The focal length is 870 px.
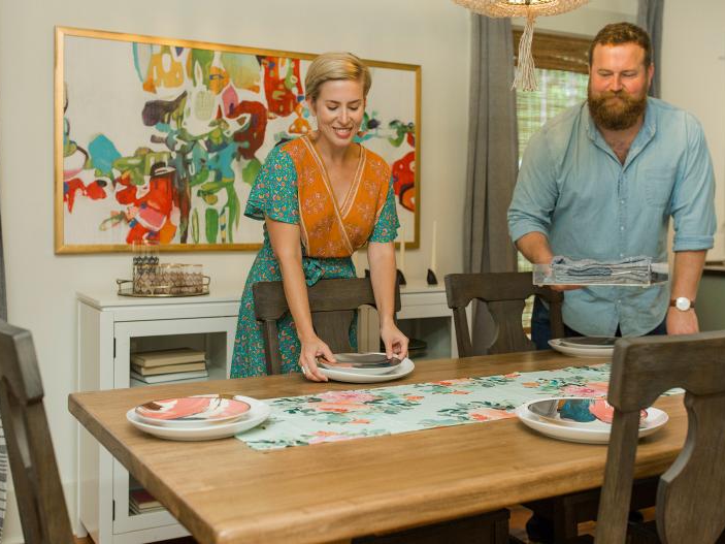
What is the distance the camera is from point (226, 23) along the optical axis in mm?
3536

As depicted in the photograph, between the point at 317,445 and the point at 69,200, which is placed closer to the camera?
the point at 317,445

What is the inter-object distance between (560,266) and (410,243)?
183cm

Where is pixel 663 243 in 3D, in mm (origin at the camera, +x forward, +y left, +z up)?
(2686, -934, 90)

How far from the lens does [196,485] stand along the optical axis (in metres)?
1.25

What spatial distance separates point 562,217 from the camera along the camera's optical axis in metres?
2.75

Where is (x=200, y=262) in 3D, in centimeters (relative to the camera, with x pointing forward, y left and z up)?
(352, 66, 4)

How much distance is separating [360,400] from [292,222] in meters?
0.64

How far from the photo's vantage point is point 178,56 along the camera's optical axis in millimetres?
3428

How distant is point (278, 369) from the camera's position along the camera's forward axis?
2.31 meters

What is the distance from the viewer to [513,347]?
2656 millimetres

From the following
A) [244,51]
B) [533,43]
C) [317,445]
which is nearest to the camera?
[317,445]

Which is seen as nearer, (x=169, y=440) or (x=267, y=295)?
(x=169, y=440)

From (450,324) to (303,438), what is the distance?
2.20 m

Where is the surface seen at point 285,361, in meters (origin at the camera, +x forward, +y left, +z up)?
(2.49, 0.22, -0.26)

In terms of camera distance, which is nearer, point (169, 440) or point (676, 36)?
point (169, 440)

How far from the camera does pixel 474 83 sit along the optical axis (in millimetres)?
4043

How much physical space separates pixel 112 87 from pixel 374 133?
116 centimetres

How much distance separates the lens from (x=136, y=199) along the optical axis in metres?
3.37

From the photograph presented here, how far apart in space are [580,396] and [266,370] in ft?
3.02

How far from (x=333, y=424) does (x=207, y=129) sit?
7.01 feet

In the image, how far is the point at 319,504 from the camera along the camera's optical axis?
3.81 feet

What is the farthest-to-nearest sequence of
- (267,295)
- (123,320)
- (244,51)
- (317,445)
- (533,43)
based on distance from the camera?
(533,43)
(244,51)
(123,320)
(267,295)
(317,445)
